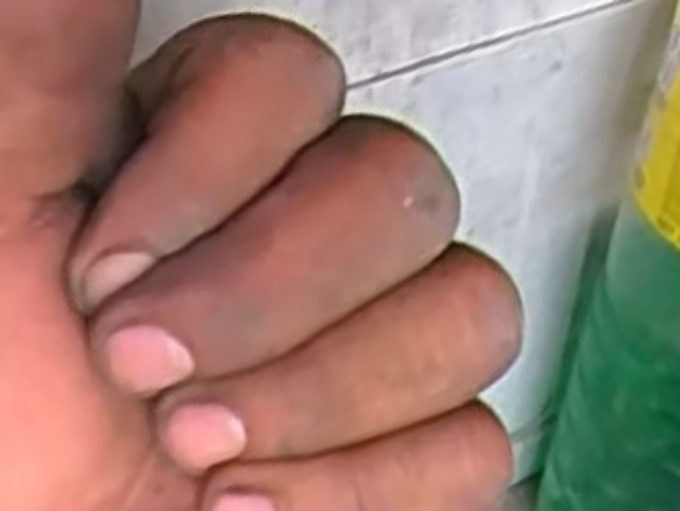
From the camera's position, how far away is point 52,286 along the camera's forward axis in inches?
7.89

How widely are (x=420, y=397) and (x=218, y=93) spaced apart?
5.3 cm

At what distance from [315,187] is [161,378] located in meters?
0.04

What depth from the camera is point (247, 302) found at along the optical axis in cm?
19.3

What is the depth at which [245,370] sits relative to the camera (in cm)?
19.9

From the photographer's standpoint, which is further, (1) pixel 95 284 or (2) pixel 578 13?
(2) pixel 578 13

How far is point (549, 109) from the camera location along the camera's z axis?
1.384 feet

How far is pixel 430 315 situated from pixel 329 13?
0.15 meters

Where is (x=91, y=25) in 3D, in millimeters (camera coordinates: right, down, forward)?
(-35, -33, 192)

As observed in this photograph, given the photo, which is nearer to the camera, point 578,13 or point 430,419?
point 430,419

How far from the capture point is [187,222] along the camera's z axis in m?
0.20

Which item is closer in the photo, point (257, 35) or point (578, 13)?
point (257, 35)

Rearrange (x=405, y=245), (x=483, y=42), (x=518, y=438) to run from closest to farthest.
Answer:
(x=405, y=245)
(x=483, y=42)
(x=518, y=438)

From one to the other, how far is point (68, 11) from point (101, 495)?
7.5cm

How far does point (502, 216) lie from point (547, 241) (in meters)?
0.03

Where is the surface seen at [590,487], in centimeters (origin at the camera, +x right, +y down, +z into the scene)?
(8.4, 7.8, 46.8)

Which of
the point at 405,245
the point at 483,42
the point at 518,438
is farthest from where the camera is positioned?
the point at 518,438

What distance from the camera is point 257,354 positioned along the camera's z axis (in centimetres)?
19.7

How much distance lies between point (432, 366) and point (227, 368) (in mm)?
30

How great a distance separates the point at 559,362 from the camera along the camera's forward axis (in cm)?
48.9

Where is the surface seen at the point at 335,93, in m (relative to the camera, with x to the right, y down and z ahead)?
(-0.001, -0.024, 0.205)

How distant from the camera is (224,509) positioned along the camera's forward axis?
0.20m

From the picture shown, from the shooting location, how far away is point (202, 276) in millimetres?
194
